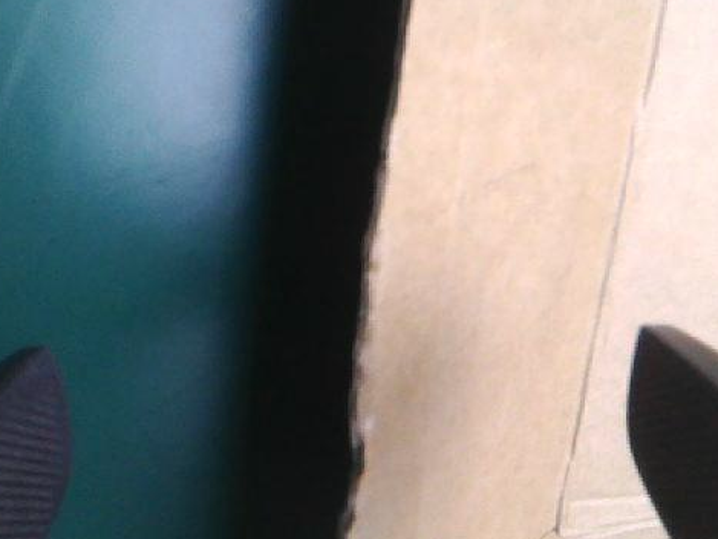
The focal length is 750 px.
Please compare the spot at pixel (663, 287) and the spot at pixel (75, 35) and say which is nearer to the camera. the spot at pixel (75, 35)
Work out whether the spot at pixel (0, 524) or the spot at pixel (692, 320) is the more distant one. the spot at pixel (692, 320)
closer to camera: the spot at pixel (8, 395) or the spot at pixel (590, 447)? the spot at pixel (8, 395)
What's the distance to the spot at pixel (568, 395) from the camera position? approximately 8.0 inches
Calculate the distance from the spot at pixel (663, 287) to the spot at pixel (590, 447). approximately 1.9 inches
